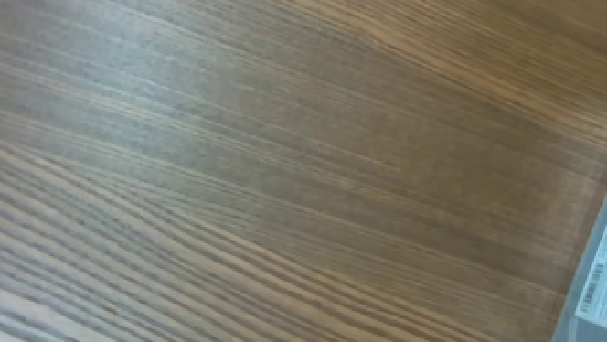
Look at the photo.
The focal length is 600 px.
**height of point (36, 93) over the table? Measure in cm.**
0.0

